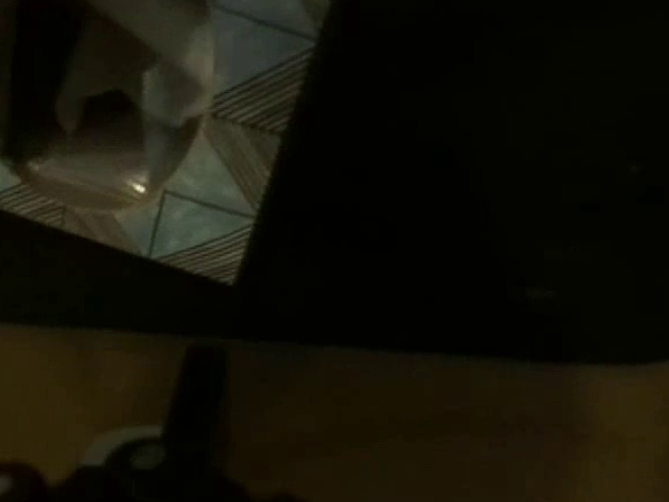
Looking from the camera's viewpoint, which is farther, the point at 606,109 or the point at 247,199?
the point at 606,109

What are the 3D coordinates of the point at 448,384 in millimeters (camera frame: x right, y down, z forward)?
(59, 70, 440)

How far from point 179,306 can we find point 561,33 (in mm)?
225

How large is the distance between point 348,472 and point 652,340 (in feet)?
0.55

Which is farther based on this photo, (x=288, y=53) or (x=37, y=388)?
(x=37, y=388)

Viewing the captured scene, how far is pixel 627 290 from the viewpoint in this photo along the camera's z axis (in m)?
0.41

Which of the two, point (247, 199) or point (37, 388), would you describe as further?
point (37, 388)

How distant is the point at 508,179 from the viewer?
1.264 feet

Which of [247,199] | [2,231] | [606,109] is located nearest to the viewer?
[247,199]

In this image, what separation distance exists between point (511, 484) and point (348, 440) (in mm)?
81

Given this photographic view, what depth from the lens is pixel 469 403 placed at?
1.423 ft

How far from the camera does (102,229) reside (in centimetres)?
25.3

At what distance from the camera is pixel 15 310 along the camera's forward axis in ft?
1.45

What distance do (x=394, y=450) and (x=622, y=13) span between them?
0.22m

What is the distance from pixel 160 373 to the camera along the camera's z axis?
0.43 meters

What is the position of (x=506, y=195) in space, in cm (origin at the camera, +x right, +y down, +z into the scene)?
(7.8, -2.5, 38.9)

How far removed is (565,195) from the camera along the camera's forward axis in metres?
0.39

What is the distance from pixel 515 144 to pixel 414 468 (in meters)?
0.16

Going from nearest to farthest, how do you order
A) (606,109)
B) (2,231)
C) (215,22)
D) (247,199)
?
(215,22)
(247,199)
(606,109)
(2,231)

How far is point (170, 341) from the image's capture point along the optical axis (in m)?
0.45

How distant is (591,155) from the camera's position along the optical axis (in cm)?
37.6

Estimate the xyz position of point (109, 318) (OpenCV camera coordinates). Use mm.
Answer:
(-120, 36, 442)

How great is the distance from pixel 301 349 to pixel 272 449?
0.06m
